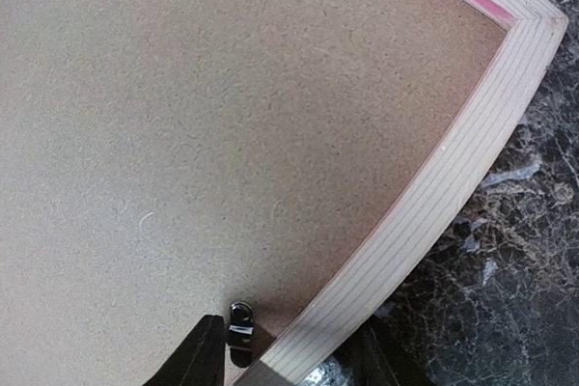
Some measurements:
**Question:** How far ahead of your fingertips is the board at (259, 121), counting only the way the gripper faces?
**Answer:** ~1.4 inches

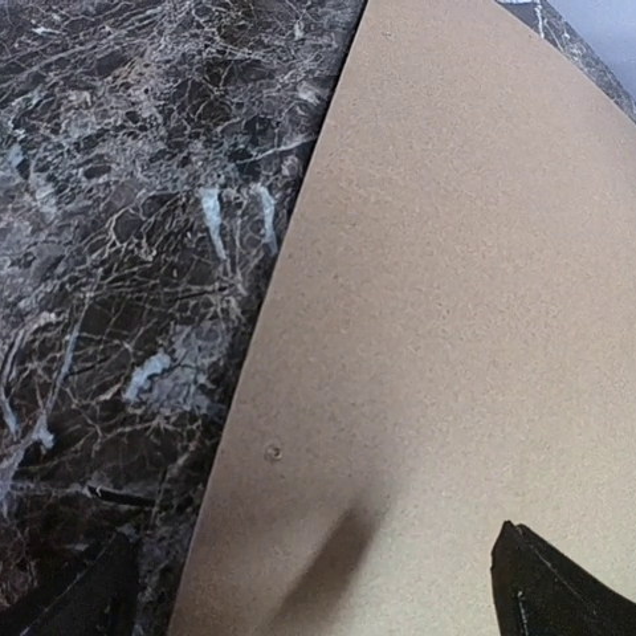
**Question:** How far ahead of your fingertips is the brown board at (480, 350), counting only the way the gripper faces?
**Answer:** ~2.8 inches

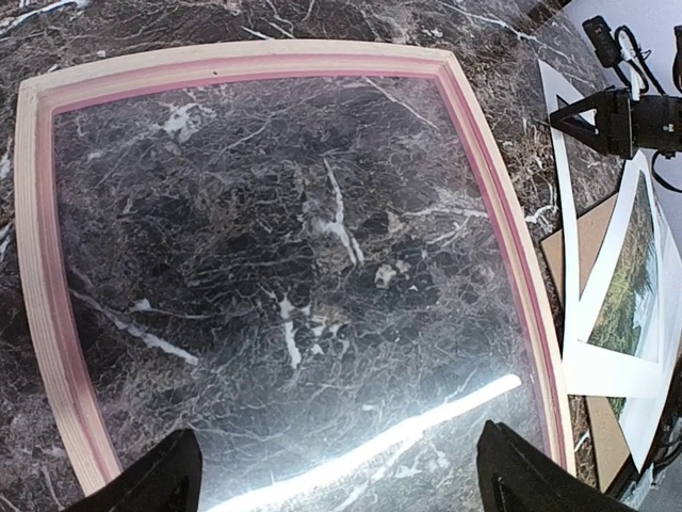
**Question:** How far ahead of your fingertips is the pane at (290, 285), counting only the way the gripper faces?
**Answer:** ~4.7 inches

